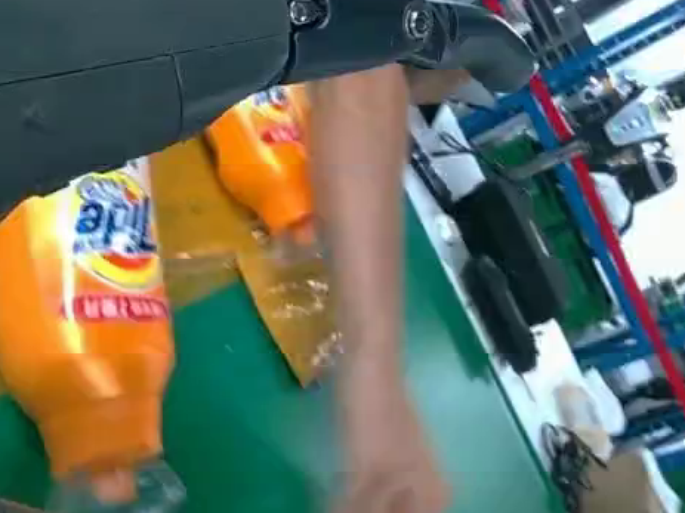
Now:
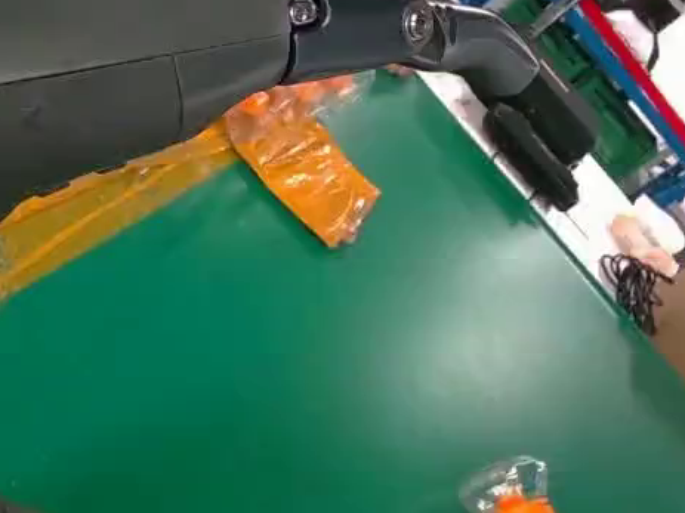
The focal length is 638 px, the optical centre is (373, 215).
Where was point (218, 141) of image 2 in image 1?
[224, 258]
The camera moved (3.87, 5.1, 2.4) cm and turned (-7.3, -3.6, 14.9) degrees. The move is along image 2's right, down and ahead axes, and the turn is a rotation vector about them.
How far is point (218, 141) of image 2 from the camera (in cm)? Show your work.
In image 1: (224, 258)
Lens distortion: small
Without the rotation = (224, 258) rotated by (7.3, 3.6, -14.9) degrees = (271, 209)
Parallax in y = 209 - 141 = 68 px
Pixels from centre = 209 - 215 = -6 px
Depth = (focal length * move down - pixels from centre * move ahead) / parallax = (638 * 5.1 - (-6) * 2.4) / 68 = (3253.8 - (-14.4)) / 68 = 3268.2 / 68 = 48.1 cm
